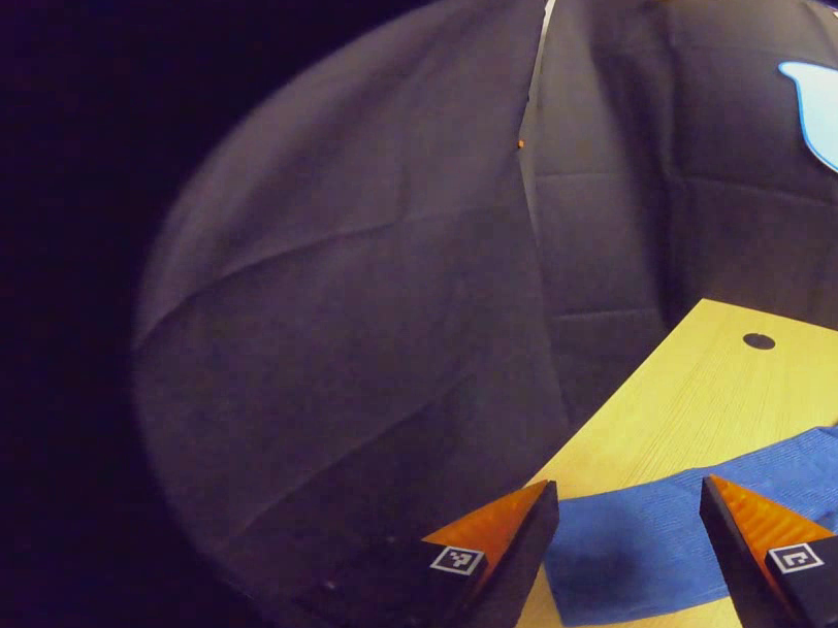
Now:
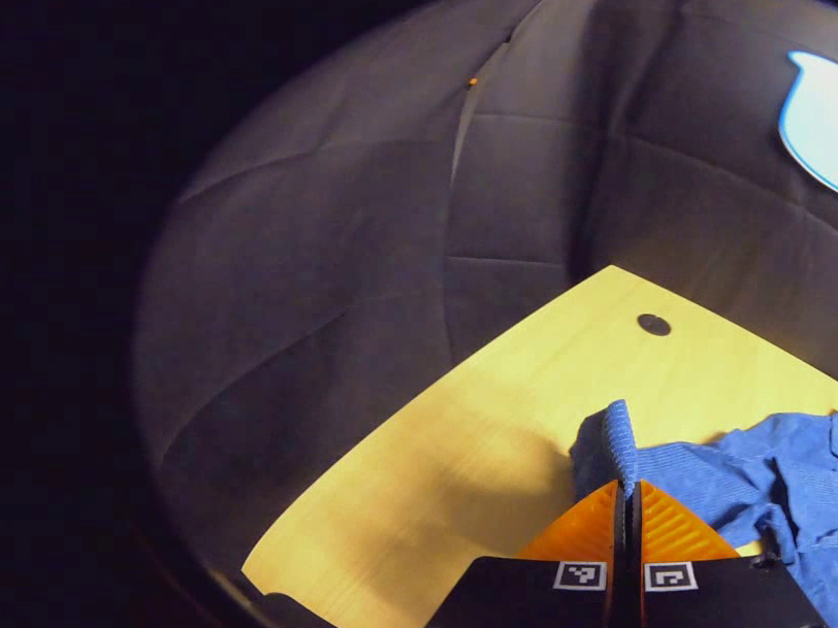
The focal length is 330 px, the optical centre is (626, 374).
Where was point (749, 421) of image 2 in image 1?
out of view
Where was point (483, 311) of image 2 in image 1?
[592, 362]
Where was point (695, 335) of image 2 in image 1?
[795, 343]
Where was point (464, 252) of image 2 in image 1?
[565, 308]
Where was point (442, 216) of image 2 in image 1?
[536, 278]
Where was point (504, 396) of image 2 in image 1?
[655, 416]
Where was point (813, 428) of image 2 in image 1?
out of view
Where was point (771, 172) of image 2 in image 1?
[813, 183]
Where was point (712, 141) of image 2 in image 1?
[754, 168]
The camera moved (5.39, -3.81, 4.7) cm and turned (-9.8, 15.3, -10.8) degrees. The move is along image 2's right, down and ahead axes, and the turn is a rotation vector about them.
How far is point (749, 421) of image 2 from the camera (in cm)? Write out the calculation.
In image 1: out of view, so can't triangulate
Depth by eye ≈ 40.1 cm
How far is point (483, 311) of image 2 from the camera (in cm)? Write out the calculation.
In image 1: (592, 362)
Lens distortion: too large to triangulate
Depth by eye ≈ 67.9 cm
